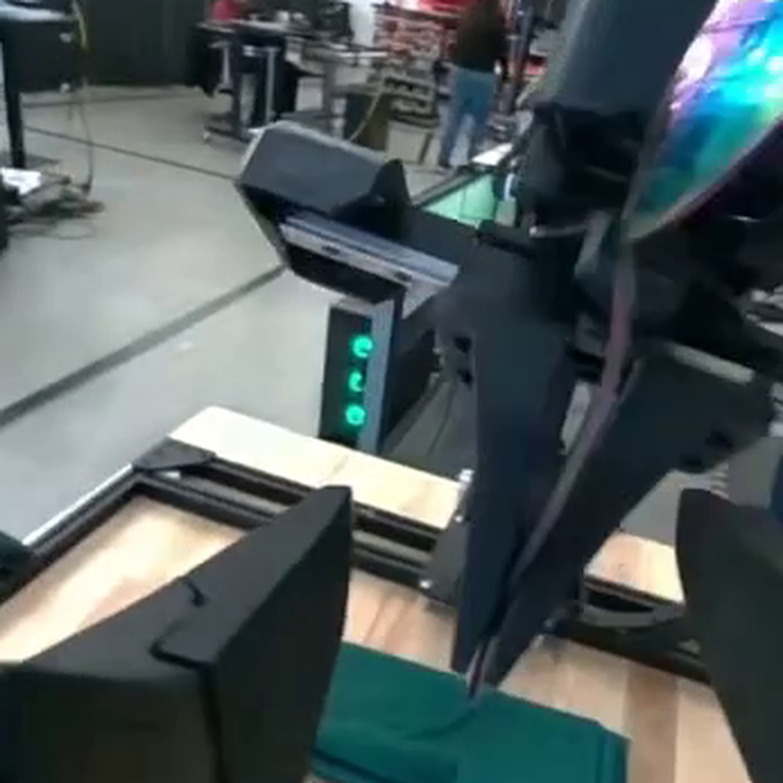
**Question:** You're trying to reach the thin shiny iridescent utensil at pixel column 763, row 75. Move left or right?
**Answer:** Hmm, right.

